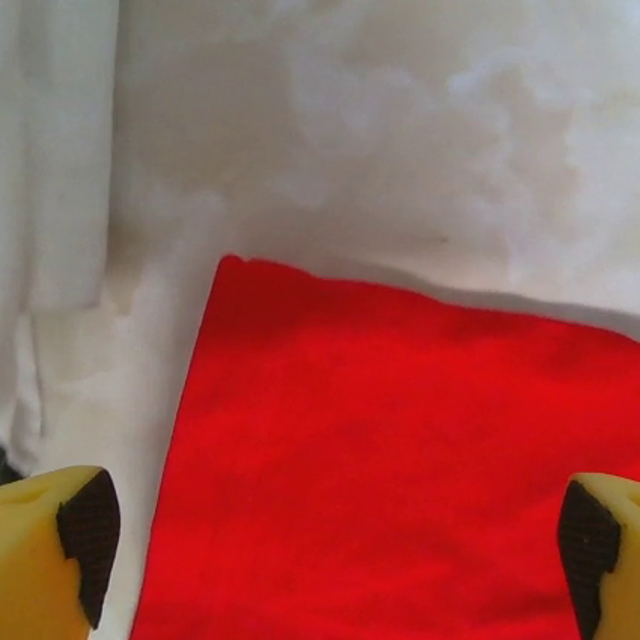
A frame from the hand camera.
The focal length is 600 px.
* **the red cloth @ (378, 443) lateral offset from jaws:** Right by 0.010m
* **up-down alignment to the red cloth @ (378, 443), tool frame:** Down by 0.023m
